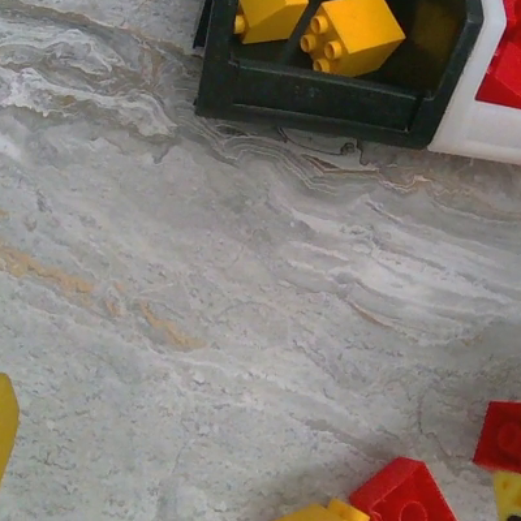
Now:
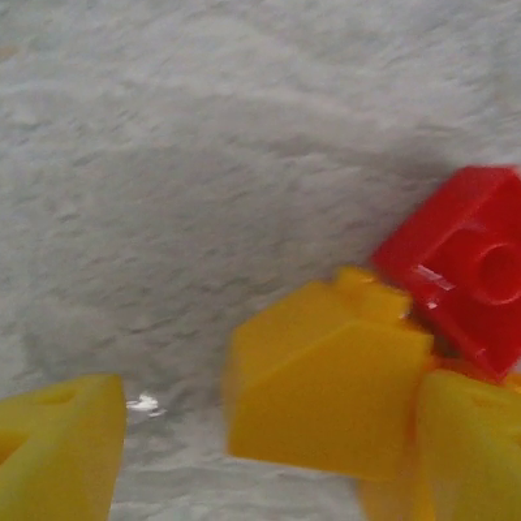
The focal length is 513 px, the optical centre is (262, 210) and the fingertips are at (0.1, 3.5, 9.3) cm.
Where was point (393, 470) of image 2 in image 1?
out of view
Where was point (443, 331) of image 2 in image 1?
out of view
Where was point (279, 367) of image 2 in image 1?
out of view
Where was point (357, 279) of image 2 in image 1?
[342, 505]
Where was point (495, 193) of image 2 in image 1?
[413, 473]
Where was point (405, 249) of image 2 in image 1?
[366, 497]
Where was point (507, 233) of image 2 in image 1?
[416, 496]
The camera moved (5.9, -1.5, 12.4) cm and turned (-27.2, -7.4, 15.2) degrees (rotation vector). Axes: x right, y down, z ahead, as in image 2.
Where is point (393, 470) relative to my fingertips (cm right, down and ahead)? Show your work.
In image 1: out of view, so can't triangulate
Depth ≈ 9.7 cm
Right of the camera = (x - centre x) · depth / focal length = (393 - 262) · 9.7 / 513 = 2.5 cm
Down from the camera = (y - centre y) · depth / focal length = (470 - 210) · 9.7 / 513 = 4.9 cm
From the fingertips = (right, down, depth) - fingertips = (2.5, 4.9, 9.7) - (0.1, 3.5, 9.3) = (2.4, 1.4, 0.4) cm
If I closed now, would that point be between the fingertips? maybe
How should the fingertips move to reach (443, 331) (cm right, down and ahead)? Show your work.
In image 1: out of view, so can't triangulate
Depth ≈ 10.4 cm
Right of the camera = (x - centre x) · depth / focal length = (443 - 262) · 10.4 / 513 = 3.7 cm
Down from the camera = (y - centre y) · depth / focal length = (331 - 210) · 10.4 / 513 = 2.5 cm
From the fingertips = (right, down, depth) - fingertips = (3.7, 2.5, 10.4) - (0.1, 3.5, 9.3) = (3.6, -1.0, 1.1) cm
If I closed now, would that point be between the fingertips? maybe
